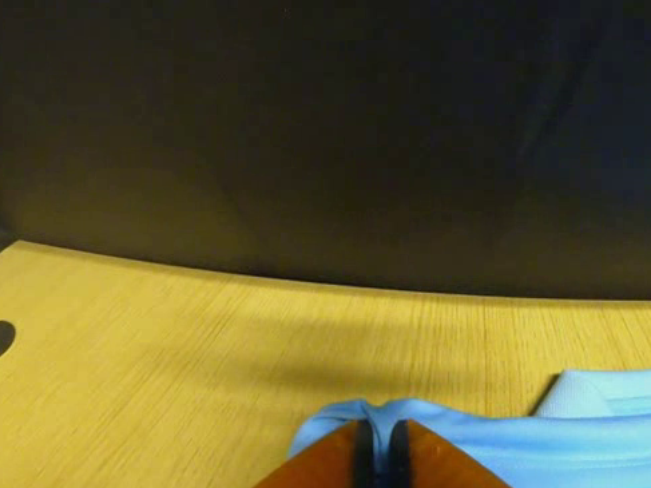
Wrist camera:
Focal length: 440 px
What's the z-distance of the spot at [142, 162] from the camera, in millimetres?
199
Tell me the distance from the camera to the spot at [98, 238]. [millimetres]
286
What's the depth to the spot at [536, 209], in millimetres?
170
What's the z-distance of the spot at [86, 244] from the camera, in millimetres?
298
How much distance separates the camera from the spot at [257, 425], in millimetres?
185
